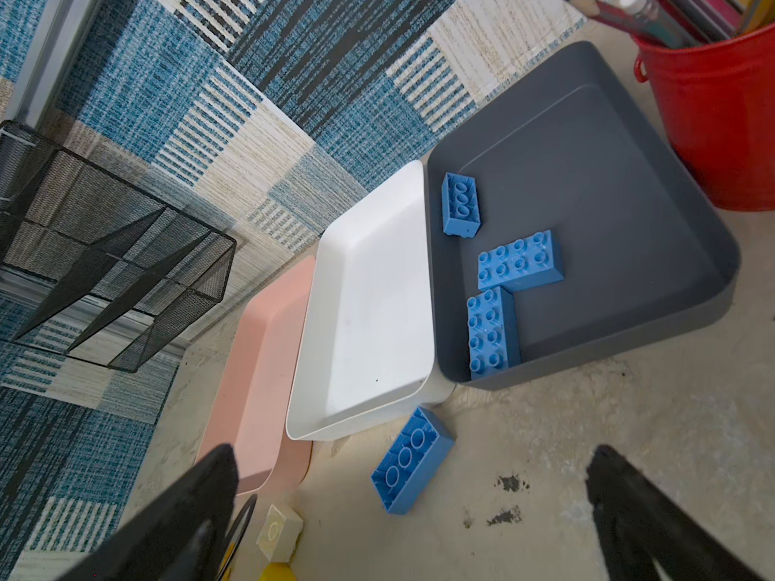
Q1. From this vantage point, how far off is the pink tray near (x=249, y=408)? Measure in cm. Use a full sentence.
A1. Relative to the camera, the pink tray near (x=249, y=408) sits at a depth of 49.7cm.

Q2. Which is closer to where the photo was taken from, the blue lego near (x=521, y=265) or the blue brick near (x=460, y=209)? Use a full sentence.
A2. In the comparison between the blue lego near (x=521, y=265) and the blue brick near (x=460, y=209), the closer to the camera is the blue lego.

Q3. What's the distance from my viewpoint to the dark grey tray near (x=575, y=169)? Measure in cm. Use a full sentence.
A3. The dark grey tray near (x=575, y=169) is at a depth of 31.3cm.

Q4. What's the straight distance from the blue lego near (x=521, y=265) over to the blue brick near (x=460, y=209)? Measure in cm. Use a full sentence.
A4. Between the blue lego near (x=521, y=265) and the blue brick near (x=460, y=209), the distance is 10.1cm.

